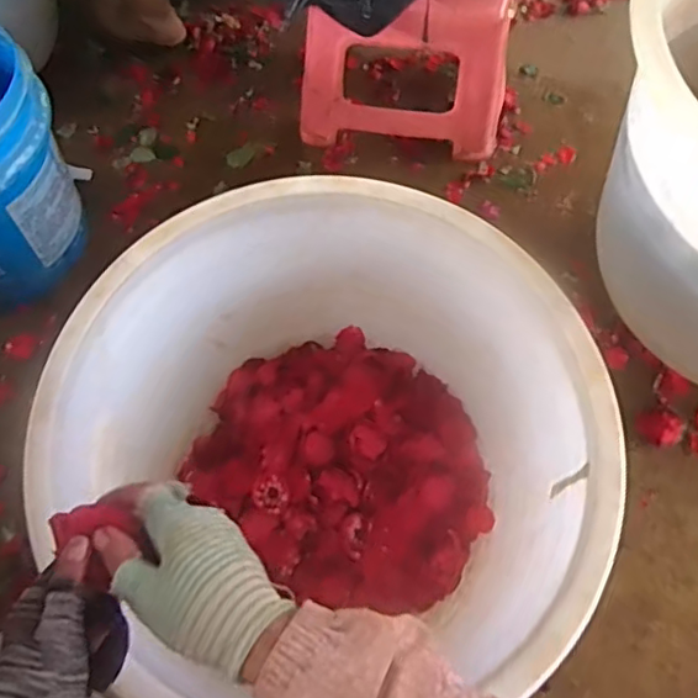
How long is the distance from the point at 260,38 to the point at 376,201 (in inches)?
29.84

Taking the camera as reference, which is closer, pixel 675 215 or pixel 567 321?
pixel 567 321

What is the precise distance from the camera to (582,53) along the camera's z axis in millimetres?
1356

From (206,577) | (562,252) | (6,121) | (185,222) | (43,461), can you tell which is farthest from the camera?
(562,252)

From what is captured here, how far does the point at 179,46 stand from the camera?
131.5 cm

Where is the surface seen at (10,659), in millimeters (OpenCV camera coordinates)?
(-188, 169, 416)

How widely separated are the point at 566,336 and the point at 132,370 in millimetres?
468

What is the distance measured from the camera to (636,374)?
3.536ft

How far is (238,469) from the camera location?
0.949 m

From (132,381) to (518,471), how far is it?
456 mm

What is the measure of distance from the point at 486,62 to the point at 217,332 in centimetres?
59.7

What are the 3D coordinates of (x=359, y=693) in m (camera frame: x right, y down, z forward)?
(0.004, 0.166, 0.378)

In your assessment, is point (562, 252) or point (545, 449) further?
point (562, 252)

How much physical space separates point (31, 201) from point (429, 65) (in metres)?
0.805

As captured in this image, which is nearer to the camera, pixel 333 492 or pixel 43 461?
pixel 43 461

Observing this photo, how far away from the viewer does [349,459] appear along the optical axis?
3.127 feet

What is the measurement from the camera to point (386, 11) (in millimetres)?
949

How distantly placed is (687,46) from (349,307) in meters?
0.561

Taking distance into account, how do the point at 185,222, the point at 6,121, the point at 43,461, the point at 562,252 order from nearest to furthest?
the point at 43,461 → the point at 185,222 → the point at 6,121 → the point at 562,252

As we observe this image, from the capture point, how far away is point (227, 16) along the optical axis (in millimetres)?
1366

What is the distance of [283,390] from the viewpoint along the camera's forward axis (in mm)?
987

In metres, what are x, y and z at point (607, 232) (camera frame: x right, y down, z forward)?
(0.370, -0.170, 1.013)

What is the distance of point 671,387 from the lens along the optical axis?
3.595 feet
